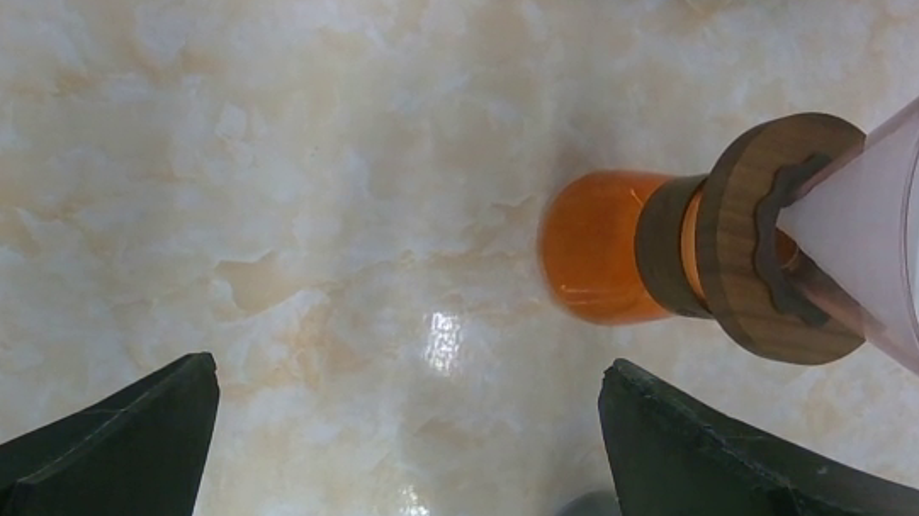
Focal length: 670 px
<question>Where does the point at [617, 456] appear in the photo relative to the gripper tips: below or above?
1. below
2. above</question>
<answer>1. below</answer>
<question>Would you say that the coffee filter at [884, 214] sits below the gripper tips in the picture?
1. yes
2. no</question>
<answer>2. no</answer>
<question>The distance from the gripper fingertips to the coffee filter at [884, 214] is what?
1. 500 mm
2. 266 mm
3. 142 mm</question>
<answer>3. 142 mm</answer>
